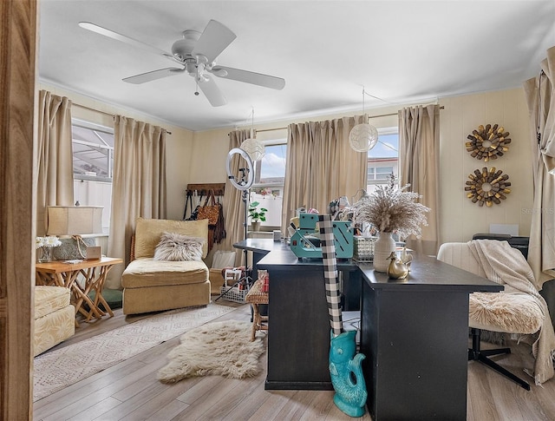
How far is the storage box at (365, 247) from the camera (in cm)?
198.2
